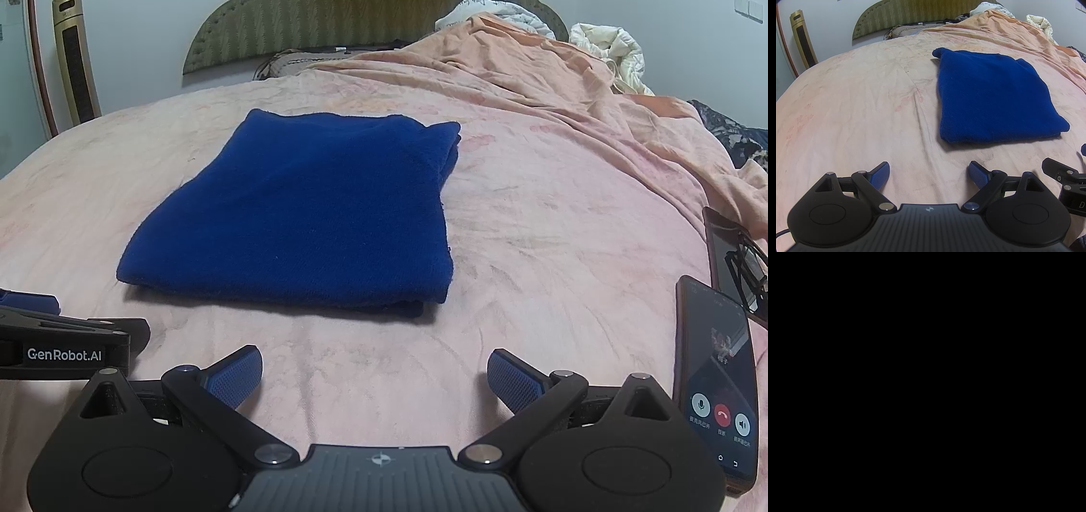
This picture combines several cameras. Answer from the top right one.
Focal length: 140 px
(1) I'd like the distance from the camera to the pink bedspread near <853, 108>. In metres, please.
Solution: 0.240
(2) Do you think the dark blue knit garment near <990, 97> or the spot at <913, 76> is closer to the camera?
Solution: dark blue knit garment near <990, 97>
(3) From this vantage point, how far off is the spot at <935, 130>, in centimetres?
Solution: 18.9
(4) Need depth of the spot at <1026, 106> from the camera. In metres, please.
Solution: 0.175
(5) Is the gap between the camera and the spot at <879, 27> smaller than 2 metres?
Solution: yes
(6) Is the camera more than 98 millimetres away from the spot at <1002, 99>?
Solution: yes
